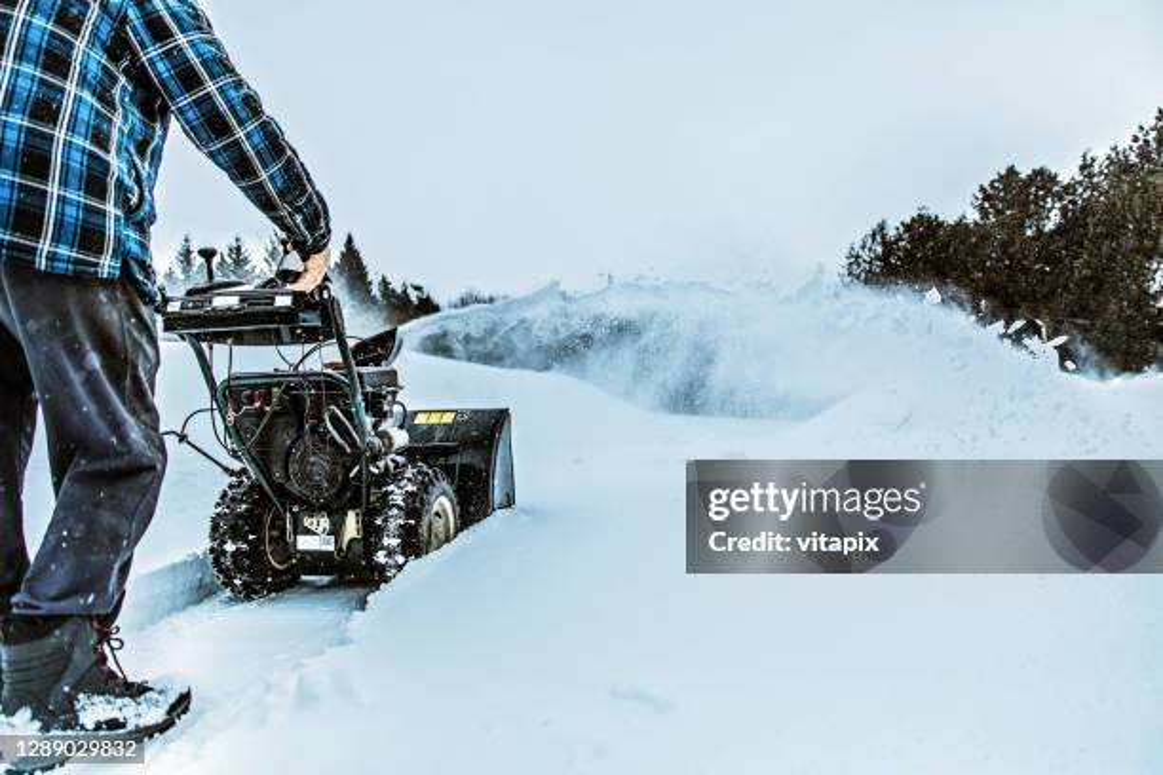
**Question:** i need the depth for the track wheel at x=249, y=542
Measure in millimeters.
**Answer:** 4394 mm.

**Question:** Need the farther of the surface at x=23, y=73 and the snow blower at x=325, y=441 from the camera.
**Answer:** The snow blower at x=325, y=441.

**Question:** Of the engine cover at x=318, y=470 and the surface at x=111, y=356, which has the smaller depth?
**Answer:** The surface at x=111, y=356.

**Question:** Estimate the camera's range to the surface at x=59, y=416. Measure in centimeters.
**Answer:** 360.9 cm.

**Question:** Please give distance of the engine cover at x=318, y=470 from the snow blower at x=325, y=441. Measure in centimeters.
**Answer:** 9.1 cm.

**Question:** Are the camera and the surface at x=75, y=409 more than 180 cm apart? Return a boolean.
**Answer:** True

